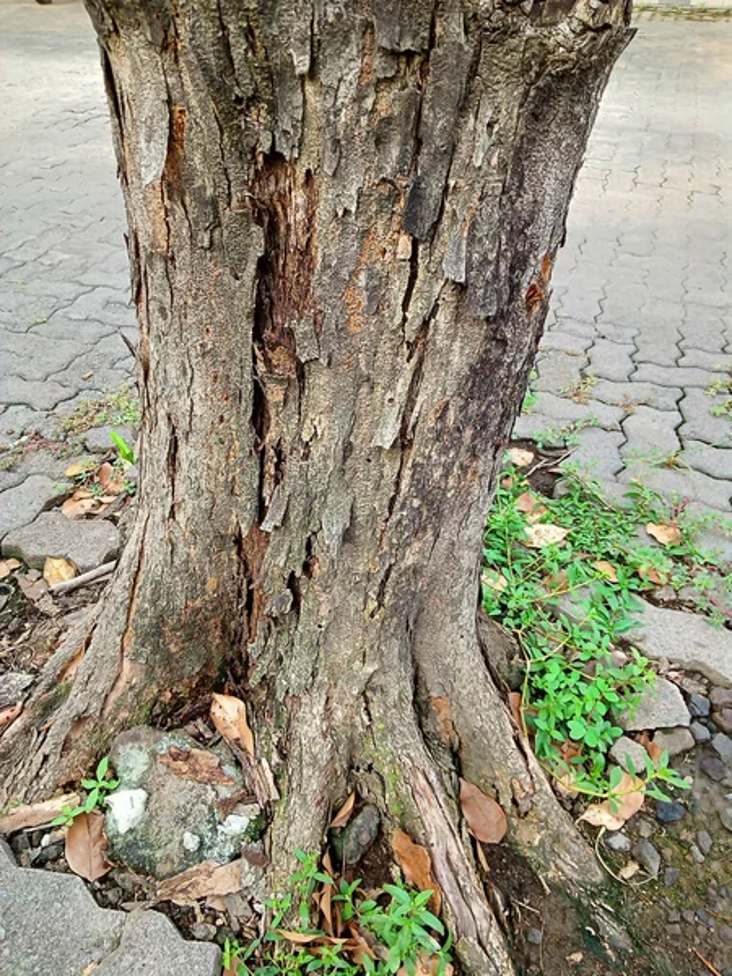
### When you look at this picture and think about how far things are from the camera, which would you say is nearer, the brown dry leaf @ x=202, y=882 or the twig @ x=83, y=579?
the brown dry leaf

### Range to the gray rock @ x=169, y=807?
105.8 cm

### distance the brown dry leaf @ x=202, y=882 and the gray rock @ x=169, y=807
7.5 cm

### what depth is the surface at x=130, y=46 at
81.5 cm

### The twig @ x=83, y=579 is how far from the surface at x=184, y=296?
54.5 cm

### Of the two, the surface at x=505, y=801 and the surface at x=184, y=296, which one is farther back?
the surface at x=505, y=801

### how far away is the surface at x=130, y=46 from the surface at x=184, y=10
5.6 cm

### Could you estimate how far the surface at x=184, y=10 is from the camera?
78.3 cm

